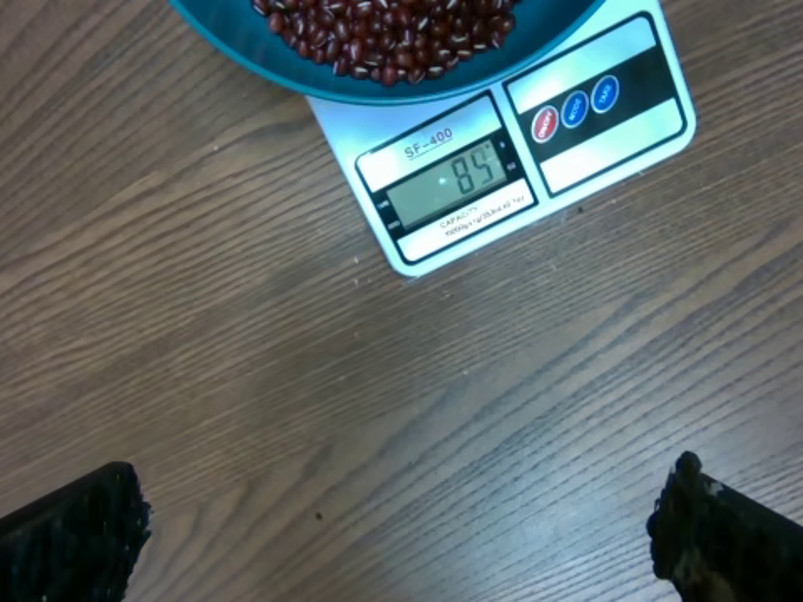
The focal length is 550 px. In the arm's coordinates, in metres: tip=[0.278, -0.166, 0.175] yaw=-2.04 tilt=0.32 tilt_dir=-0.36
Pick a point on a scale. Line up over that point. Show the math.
Scale: pixel (465, 164)
Going straight down, the gripper lands at: (422, 316)
Offset right in the image ≈ 0.019 m
Offset up in the image ≈ 0.073 m
Image right, in the arm's axes = (cos(yaw), sin(yaw)) = (cos(-2.04), sin(-2.04)) = (-0.452, -0.892)
Image up, in the arm's axes = (-sin(yaw), cos(yaw)) = (0.892, -0.452)
Move = offset right × image right + offset up × image up = 0.019 × (-0.452, -0.892) + 0.073 × (0.892, -0.452) = (0.057, -0.050) m
New position = tip + move = (0.278, -0.166) + (0.057, -0.050) = (0.335, -0.216) m
Distance to move = √(0.057² + (-0.050)²) = 0.076 m
Lined up already (within 0.02 m)? 0.076 ≥ 0.02, so no
